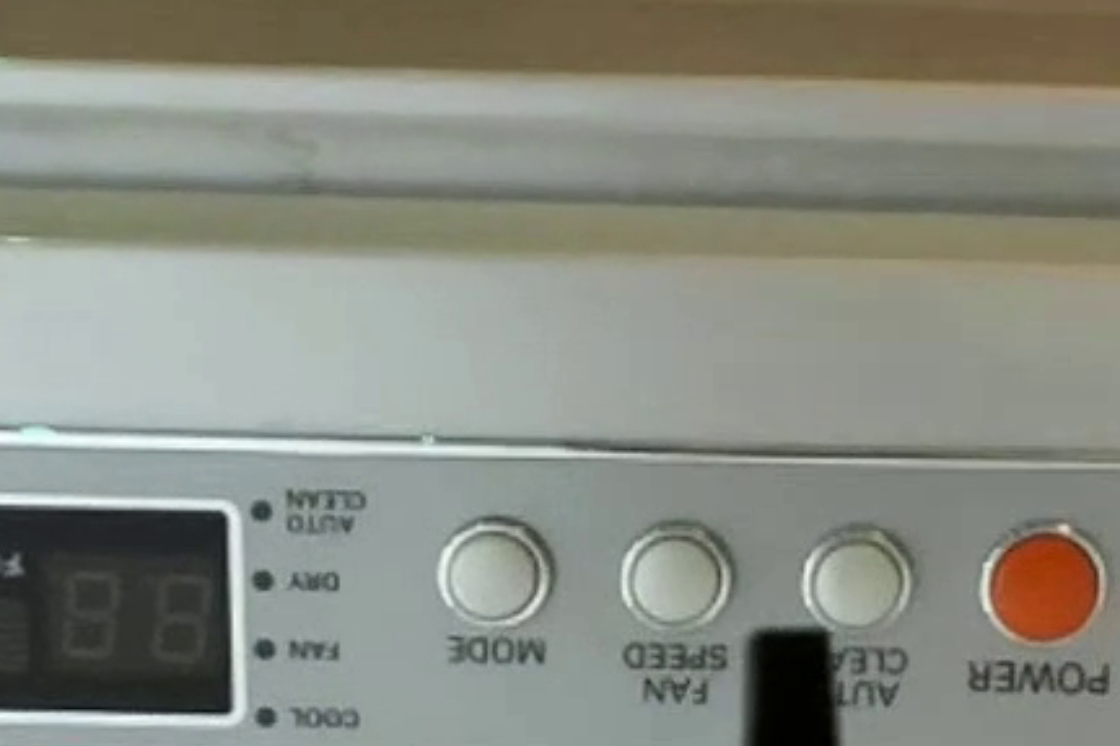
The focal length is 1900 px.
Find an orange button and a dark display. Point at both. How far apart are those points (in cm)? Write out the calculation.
Orange button: pixel (1048, 568), depth ≈ 27.0 cm
Dark display: pixel (92, 586), depth ≈ 26.7 cm
Difference across the image ≈ 13.5 cm
Depth difference = 27.0 - 26.7 = 0.3 cm
Total distance = √(difference across the image² + depth difference²) = √(13.5² + 0.3²) = 13.5 cm
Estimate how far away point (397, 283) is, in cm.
26.0
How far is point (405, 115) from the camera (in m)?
0.266
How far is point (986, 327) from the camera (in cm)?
26.4
